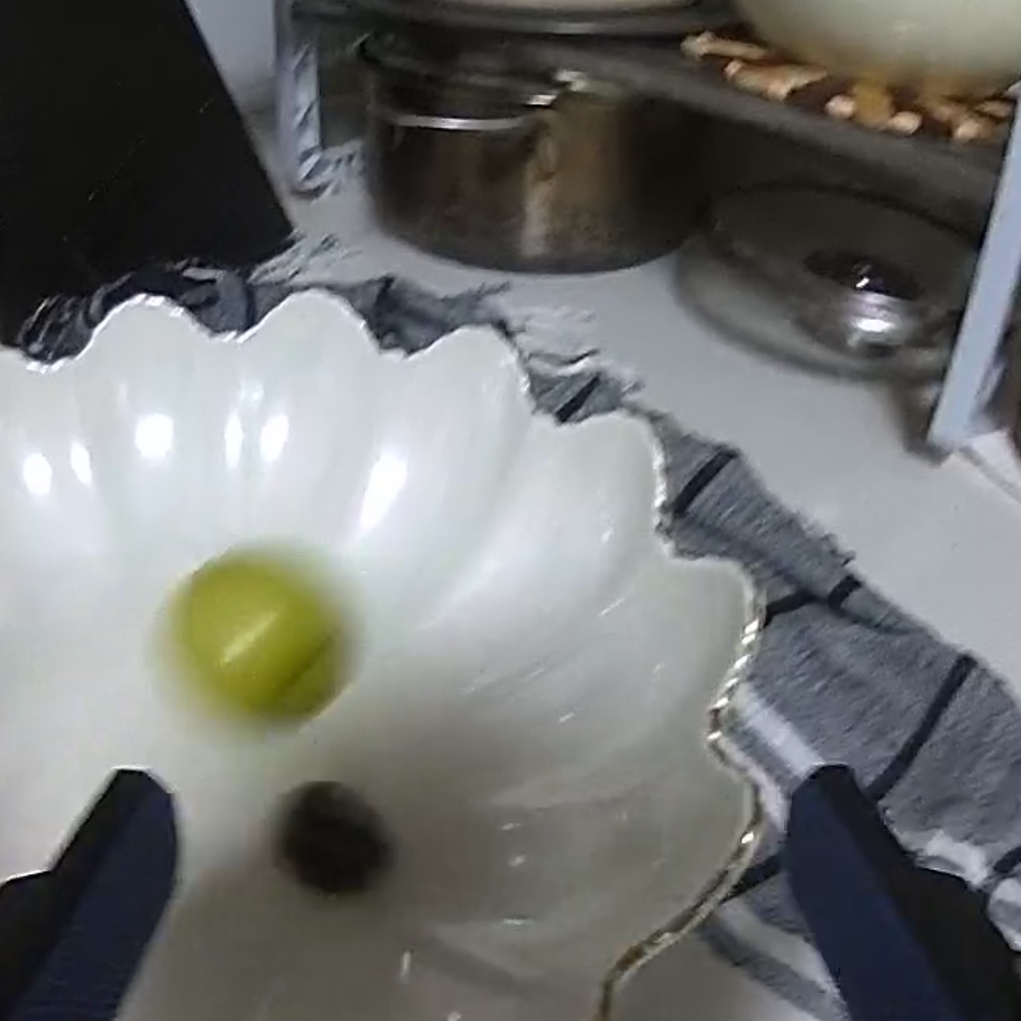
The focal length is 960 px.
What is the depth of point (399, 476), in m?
0.303
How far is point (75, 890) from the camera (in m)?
0.084
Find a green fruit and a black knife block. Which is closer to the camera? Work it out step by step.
Green fruit: at (253, 618), depth ~ 25.0 cm
Black knife block: at (38, 19), depth ~ 33.3 cm
Compare the depths: 25.0 < 33.3
Closer to the camera: green fruit
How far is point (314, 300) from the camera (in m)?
0.312
